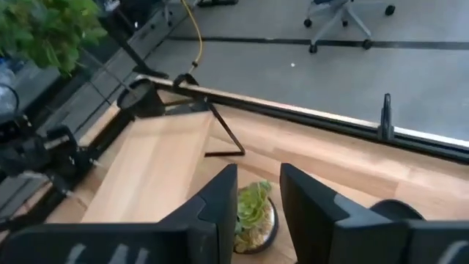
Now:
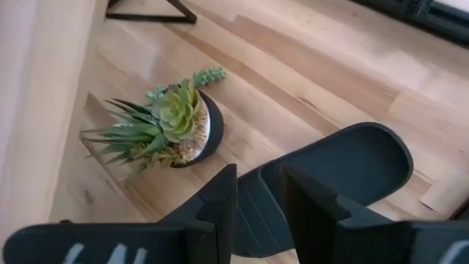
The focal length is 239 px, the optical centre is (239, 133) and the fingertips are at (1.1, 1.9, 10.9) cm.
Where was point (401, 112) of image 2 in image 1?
[405, 195]
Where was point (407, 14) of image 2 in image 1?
[383, 140]
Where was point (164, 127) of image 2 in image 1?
[240, 216]
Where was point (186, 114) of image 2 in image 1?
[257, 205]
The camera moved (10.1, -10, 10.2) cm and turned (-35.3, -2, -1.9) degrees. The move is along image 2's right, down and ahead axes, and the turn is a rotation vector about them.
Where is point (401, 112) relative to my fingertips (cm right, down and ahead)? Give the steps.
Same point in image 1: (405, 195)
Lens distortion: small
With the camera's turn undone = (405, 195) rotated by (35.3, 2, 1.9) degrees = (423, 48)
Shift in y = 48 − 112 = -64 px
Pixels from centre = 48 − 133 = -85 px
Depth = (focal length × move down − pixels from centre × move ahead) / shift = (239 × (-10) − (-85) × 10.2) / (-64) = (-2390 − (-867)) / (-64) = -1523 / (-64) = 23.8 cm
Right of the camera ≈ 16.4 cm
Down from the camera ≈ -2.1 cm
From the fingertips = (right, down, depth) − fingertips = (16.4, -2.1, 23.8) − (1.1, 1.9, 10.9) = (15.3, -4.0, 12.9) cm
If I closed now, would that point be between the fingertips? no
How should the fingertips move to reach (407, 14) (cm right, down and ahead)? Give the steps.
Same point in image 1: (383, 140)
Lens distortion: small, but the point shifts too little to triangulate reliably
Depth ≈ 23.9 cm
Right of the camera ≈ 17.1 cm
Down from the camera ≈ -12.1 cm
From the fingertips = (right, down, depth) − fingertips = (17.1, -12.1, 23.9) − (1.1, 1.9, 10.9) = (16.0, -14.0, 13.0) cm
If I closed now, would that point be between the fingertips? no
